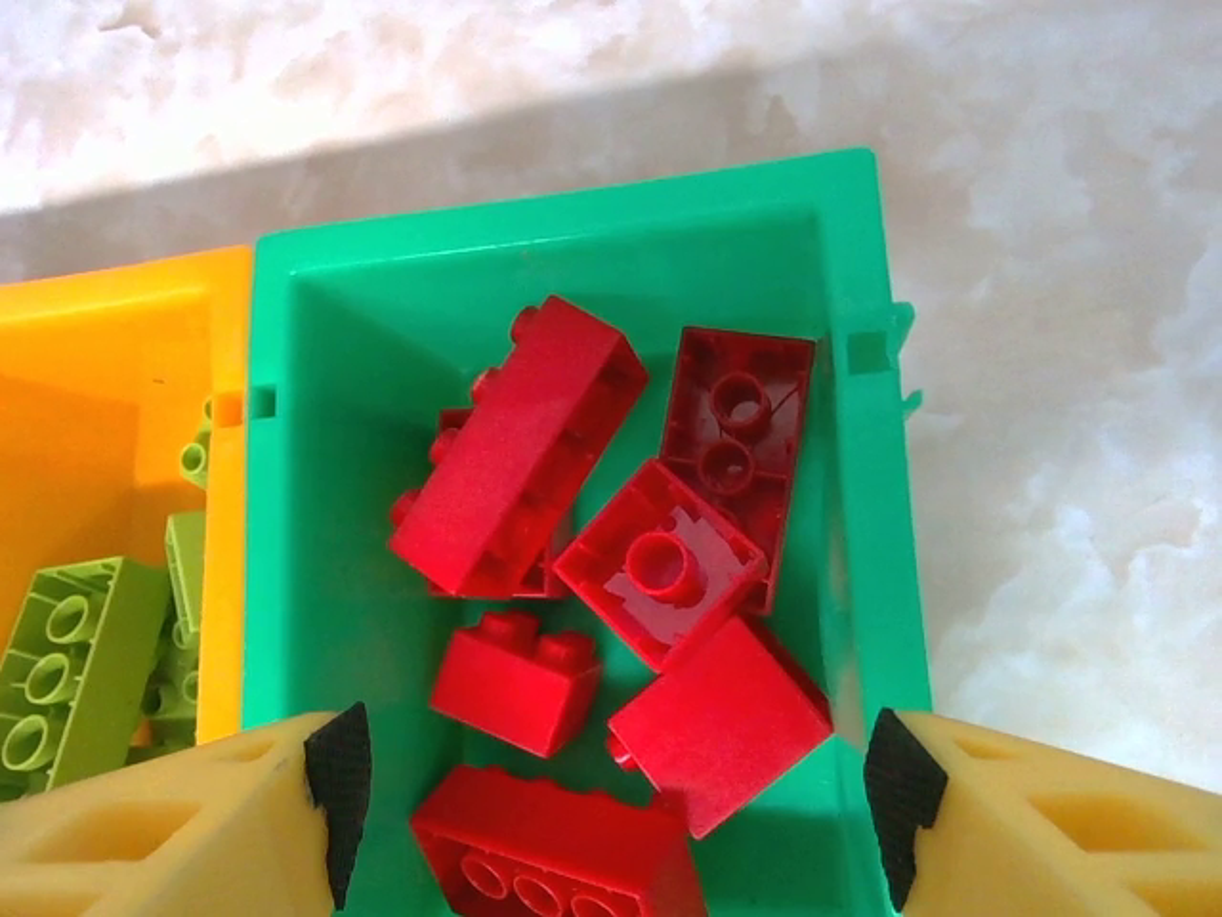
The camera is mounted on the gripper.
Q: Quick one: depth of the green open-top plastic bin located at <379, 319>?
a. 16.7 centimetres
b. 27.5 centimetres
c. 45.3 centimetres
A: a. 16.7 centimetres
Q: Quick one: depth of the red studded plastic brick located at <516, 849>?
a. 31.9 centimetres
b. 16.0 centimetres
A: b. 16.0 centimetres
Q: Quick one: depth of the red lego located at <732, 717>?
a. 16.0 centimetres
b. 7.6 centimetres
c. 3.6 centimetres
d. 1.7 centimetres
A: a. 16.0 centimetres
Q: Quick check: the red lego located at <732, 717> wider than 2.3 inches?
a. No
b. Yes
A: a. No
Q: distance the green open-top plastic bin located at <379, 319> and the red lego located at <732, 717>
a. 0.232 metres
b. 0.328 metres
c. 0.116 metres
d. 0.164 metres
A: c. 0.116 metres
